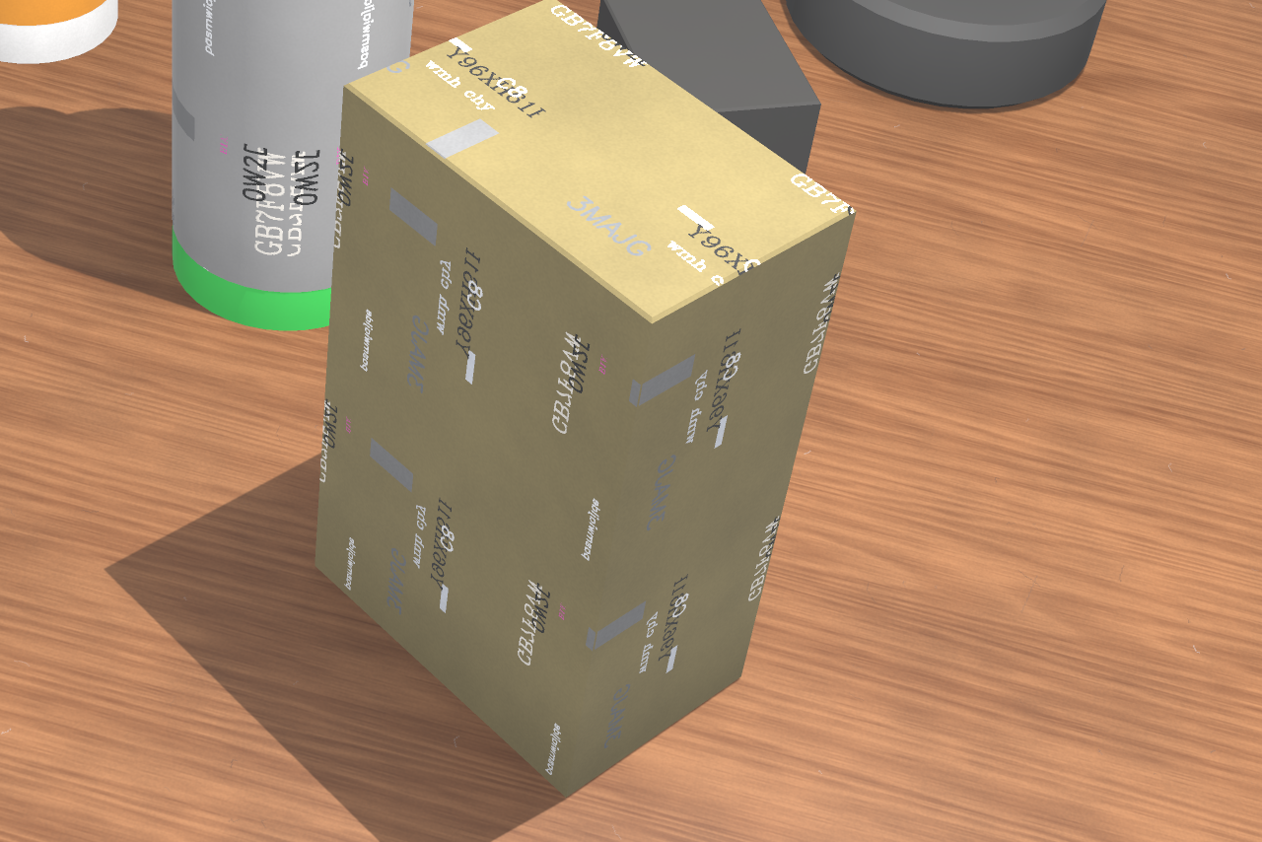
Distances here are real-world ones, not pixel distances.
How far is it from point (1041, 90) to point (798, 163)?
15.3 cm

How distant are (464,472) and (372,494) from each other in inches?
1.77

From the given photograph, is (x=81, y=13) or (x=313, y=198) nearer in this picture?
(x=313, y=198)

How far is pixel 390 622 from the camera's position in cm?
62.5

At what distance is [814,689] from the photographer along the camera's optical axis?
25.01 inches

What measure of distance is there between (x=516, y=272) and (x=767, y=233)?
0.179 ft

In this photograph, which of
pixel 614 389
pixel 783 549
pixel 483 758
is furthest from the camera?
pixel 783 549

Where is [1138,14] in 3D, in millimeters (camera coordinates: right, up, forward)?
(189, 151, 898)

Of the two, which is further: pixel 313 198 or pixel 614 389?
pixel 313 198

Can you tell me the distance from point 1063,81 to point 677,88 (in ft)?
1.08

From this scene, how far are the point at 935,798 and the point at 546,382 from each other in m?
0.17

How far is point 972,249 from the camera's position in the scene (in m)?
0.78

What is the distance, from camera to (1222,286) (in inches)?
30.88

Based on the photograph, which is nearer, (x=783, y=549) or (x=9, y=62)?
(x=783, y=549)

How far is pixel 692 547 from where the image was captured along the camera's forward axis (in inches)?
22.31

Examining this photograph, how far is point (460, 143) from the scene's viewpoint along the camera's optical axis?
20.68 inches

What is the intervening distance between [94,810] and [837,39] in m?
0.40

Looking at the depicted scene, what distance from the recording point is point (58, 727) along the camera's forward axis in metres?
0.59

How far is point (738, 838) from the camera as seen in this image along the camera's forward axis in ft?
1.96

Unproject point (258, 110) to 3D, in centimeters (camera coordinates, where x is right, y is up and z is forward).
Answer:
(-10.1, 8.4, 65.6)

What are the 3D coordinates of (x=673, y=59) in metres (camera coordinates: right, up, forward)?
(0.013, 0.107, 0.716)

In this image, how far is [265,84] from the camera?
0.65 m

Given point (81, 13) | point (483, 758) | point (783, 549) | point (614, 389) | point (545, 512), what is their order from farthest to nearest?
point (81, 13), point (783, 549), point (483, 758), point (545, 512), point (614, 389)
